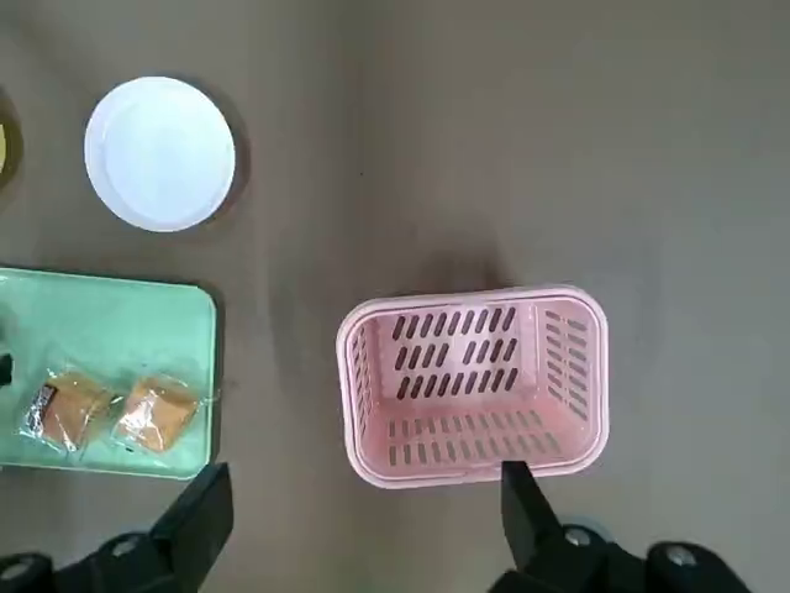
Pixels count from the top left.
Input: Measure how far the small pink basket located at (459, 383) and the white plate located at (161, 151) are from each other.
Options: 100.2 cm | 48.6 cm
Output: 48.6 cm
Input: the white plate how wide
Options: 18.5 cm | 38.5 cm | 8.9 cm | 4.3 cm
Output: 18.5 cm
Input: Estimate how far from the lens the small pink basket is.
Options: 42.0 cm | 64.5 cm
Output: 64.5 cm
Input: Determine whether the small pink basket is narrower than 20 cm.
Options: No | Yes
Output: No
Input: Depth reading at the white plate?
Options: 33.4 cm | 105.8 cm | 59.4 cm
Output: 59.4 cm
